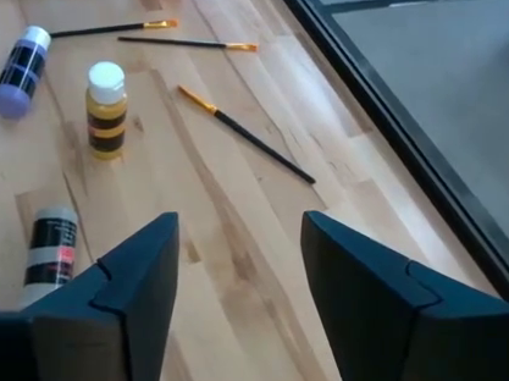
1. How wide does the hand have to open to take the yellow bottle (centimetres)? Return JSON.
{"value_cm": 3.1}
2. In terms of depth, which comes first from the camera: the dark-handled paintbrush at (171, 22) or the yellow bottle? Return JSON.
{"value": "yellow bottle"}
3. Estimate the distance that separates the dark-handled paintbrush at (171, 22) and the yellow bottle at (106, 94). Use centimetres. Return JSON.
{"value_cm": 22.8}
